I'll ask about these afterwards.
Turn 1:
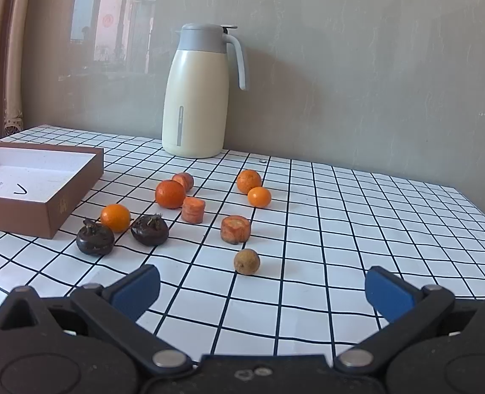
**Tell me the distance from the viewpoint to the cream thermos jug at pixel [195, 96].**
59.3 centimeters

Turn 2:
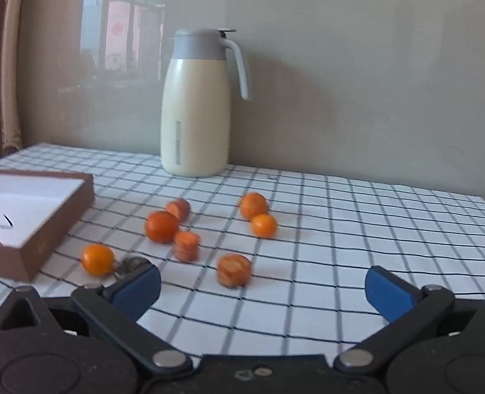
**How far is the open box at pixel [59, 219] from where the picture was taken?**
35.0 centimeters

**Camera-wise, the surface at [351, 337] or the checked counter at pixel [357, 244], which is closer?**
the surface at [351, 337]

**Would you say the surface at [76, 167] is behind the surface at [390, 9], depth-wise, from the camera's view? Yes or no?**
yes

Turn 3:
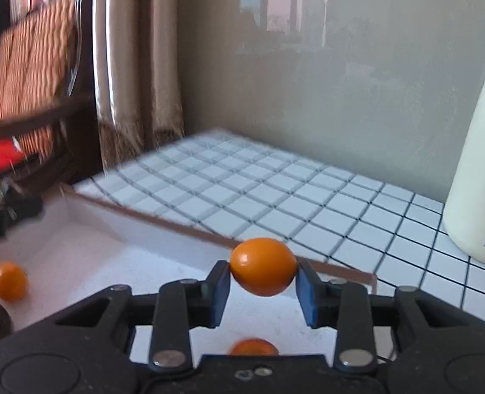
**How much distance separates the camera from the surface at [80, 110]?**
66.0 centimeters

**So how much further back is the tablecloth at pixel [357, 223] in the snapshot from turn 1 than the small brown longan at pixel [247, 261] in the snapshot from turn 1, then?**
14.3 centimeters

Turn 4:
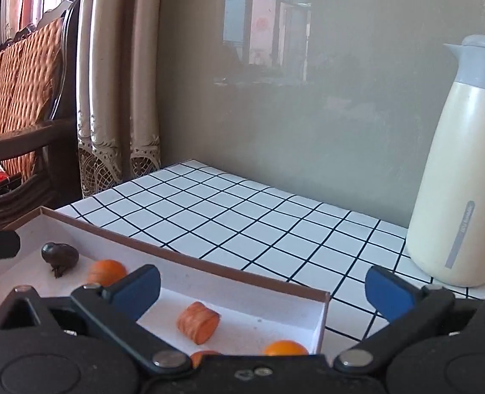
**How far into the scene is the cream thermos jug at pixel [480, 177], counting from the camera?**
24.8 centimeters

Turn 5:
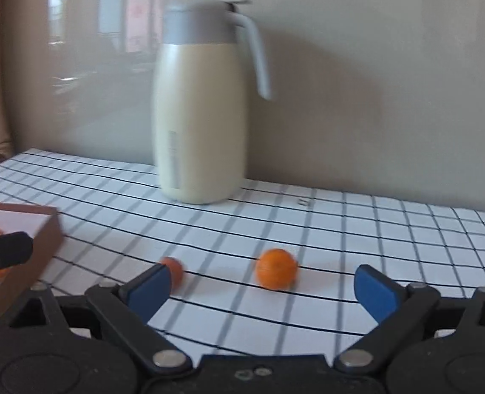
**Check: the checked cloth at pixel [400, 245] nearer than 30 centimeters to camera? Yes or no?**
no

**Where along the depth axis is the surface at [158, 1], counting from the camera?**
46.0 centimeters

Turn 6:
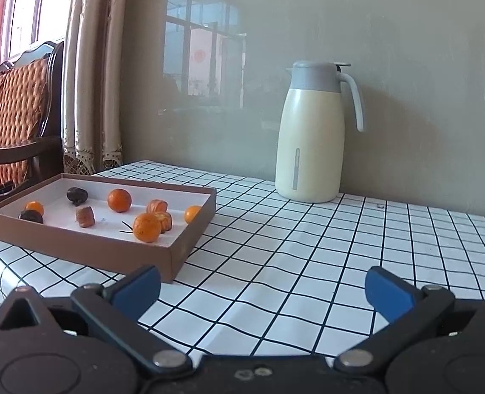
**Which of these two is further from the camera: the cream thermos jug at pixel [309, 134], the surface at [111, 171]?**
the surface at [111, 171]

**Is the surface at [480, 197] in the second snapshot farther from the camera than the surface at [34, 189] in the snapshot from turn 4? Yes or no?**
no

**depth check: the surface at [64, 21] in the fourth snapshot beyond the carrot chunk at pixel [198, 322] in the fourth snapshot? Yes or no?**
yes

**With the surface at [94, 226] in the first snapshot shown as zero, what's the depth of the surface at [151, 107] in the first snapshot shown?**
43.6 centimeters

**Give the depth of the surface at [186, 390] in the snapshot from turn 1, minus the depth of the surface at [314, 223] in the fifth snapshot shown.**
-36.0 centimeters

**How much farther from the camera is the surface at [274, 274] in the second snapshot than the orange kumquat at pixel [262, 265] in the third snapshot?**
20.5 centimeters

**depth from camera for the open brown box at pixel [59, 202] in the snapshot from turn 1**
34.1 centimeters

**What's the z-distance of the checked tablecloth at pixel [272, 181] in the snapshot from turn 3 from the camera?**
43.5 centimeters

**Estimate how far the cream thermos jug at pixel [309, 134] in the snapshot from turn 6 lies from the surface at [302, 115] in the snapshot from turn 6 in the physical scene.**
3.9 centimeters

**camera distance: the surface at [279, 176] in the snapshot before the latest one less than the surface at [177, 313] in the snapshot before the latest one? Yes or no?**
no

